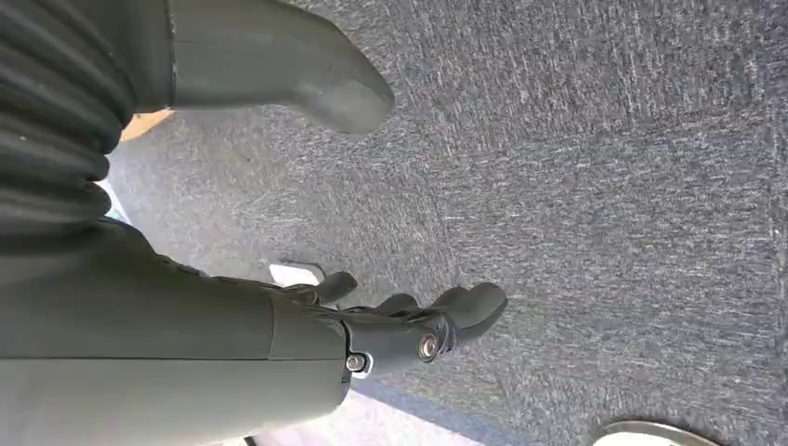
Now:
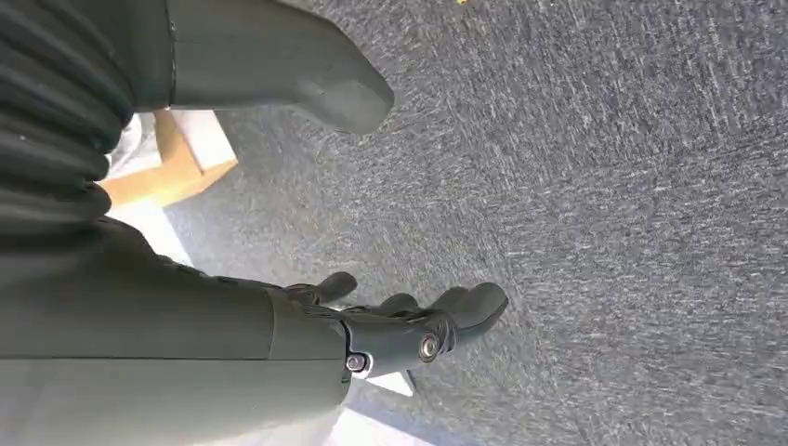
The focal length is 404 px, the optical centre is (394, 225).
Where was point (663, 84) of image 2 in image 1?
[591, 67]
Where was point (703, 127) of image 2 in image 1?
[621, 112]
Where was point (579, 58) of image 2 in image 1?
[521, 34]
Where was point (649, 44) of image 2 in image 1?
[582, 28]
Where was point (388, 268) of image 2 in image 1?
[331, 227]
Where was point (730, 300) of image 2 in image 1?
[628, 268]
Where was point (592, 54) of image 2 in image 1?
[533, 32]
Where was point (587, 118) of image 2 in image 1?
[524, 93]
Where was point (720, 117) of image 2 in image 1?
[635, 104]
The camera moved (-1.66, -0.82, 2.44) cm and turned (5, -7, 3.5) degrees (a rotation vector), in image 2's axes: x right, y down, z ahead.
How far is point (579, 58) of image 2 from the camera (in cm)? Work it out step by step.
Match in image 1: (521, 34)
Lens distortion: small
With the camera's turn undone = (521, 34) rotated by (-5, 7, -3.5) degrees = (560, 59)
Parallax in x = 560 − 579 = -19 px
Pixels from centre = 560 − 394 = 166 px
Depth = (focal length × move right − pixels from centre × move ahead) / parallax = (404 × (-1.66) − 166 × 2.44) / (-19) = (-670.64 − 405.04) / (-19) = -1075.68 / (-19) = 56.6 cm
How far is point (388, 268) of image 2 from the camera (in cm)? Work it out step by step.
Match in image 1: (331, 227)
Lens distortion: small
With the camera's turn undone = (331, 227) rotated by (-5, 7, -3.5) degrees = (382, 264)
Parallax in x = 382 − 388 = -6 px, too small to triangulate
Estimated depth ≈ 111.3 cm
